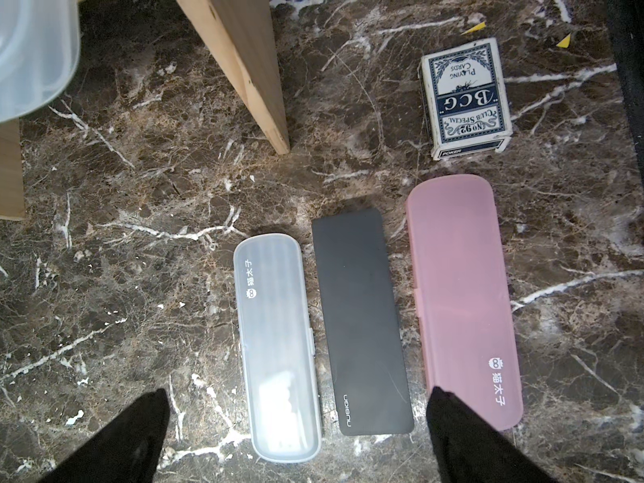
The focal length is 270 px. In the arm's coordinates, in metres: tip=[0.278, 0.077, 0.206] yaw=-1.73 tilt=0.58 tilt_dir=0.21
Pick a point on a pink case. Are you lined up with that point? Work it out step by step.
Pink case: at (460, 277)
Going straight down, the gripper lands at: (337, 317)
Gap right in the image ≈ 0.113 m
Gap up in the image ≈ 0.038 m
Image right, in the arm's axes = (cos(yaw), sin(yaw)) = (cos(-1.73), sin(-1.73)) = (-0.159, -0.987)
Image up, in the arm's axes = (-sin(yaw), cos(yaw)) = (0.987, -0.159)
Move = gap right × image right + gap up × image up = 0.113 × (-0.159, -0.987) + 0.038 × (0.987, -0.159) = (0.020, -0.118) m
Target = tip + move = (0.278, 0.077) + (0.020, -0.118) = (0.298, -0.041) m
Distance to move = √(0.020² + (-0.118)²) = 0.120 m
Lined up (within 0.02 m)? 0.120 ≥ 0.02, so no
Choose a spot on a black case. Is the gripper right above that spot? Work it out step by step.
Black case: at (350, 245)
Going straight down, the gripper lands at: (337, 317)
Gap right in the image ≈ 0.014 m
Gap up in the image ≈ 0.066 m
Image right, in the arm's axes = (cos(yaw), sin(yaw)) = (cos(-1.73), sin(-1.73)) = (-0.159, -0.987)
Image up, in the arm's axes = (-sin(yaw), cos(yaw)) = (0.987, -0.159)
Move = gap right × image right + gap up × image up = 0.014 × (-0.159, -0.987) + 0.066 × (0.987, -0.159) = (0.063, -0.024) m
Target = tip + move = (0.278, 0.077) + (0.063, -0.024) = (0.341, 0.053) m
Distance to move = √(0.063² + (-0.024)²) = 0.067 m
Lined up (within 0.02 m)? 0.067 ≥ 0.02, so no
